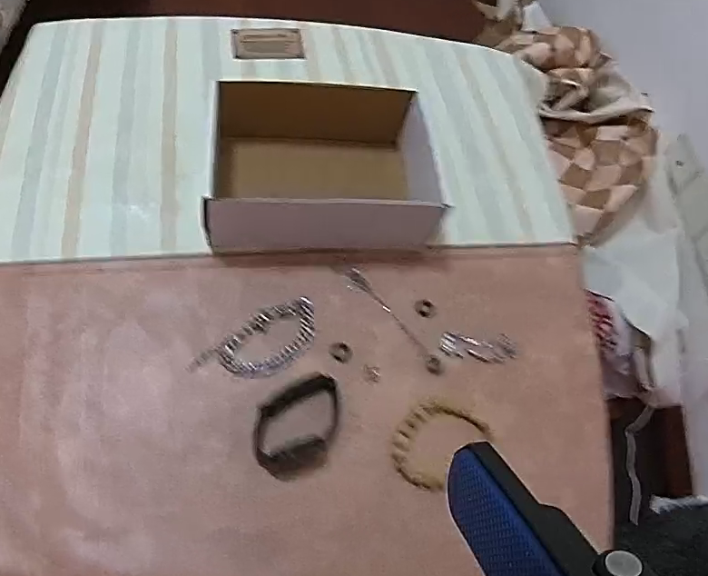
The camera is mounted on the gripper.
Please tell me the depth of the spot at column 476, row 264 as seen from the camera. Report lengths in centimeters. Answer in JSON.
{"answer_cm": 48.0}
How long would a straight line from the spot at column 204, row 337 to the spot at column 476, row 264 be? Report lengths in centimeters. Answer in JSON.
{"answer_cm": 23.9}
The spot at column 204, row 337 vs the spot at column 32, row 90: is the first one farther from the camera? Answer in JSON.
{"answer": false}
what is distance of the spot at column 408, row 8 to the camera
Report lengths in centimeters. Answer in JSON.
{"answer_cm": 135.2}
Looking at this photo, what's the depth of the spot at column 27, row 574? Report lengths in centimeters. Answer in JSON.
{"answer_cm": 29.7}
